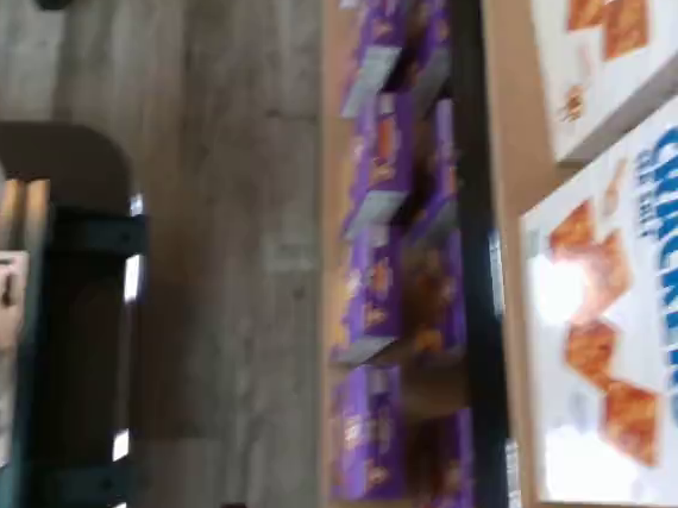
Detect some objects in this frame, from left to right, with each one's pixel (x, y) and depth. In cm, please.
- purple snack box: [371, 319]; 83.5 cm
- purple snack box: [372, 468]; 78.2 cm
- purple snack box: [383, 151]; 90.8 cm
- purple snack box: [434, 309]; 94.4 cm
- purple snack box: [438, 155]; 94.2 cm

